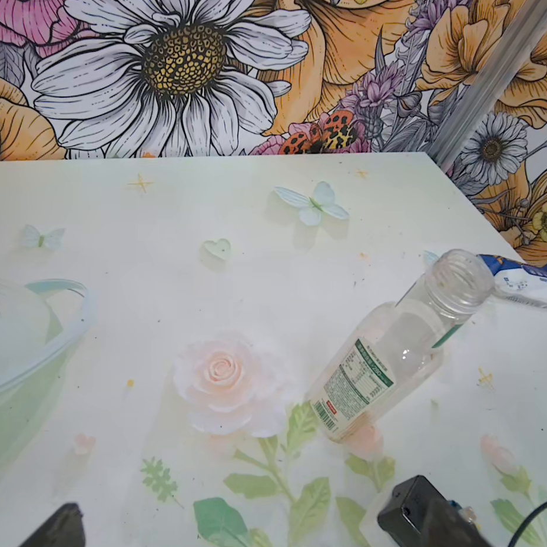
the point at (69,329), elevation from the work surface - 0.000 m.
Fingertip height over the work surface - 0.243 m.
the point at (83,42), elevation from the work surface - 0.136 m.
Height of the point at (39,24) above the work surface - 0.148 m.
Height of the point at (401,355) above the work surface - 0.135 m.
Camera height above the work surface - 0.346 m.
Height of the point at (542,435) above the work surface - 0.000 m.
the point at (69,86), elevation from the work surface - 0.089 m.
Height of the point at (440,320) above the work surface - 0.172 m.
